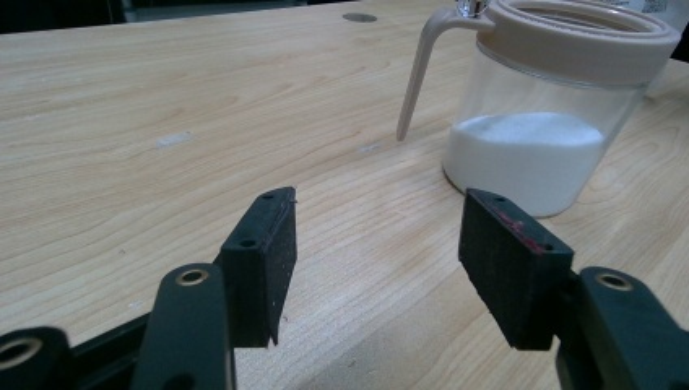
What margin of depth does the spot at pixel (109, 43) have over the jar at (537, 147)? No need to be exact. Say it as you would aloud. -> one hundred eighty-two millimetres
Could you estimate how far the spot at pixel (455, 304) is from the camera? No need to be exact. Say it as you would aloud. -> one hundred forty-six millimetres
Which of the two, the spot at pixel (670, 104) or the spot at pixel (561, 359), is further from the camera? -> the spot at pixel (670, 104)
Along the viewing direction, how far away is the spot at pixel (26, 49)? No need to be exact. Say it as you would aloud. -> three hundred eighteen millimetres
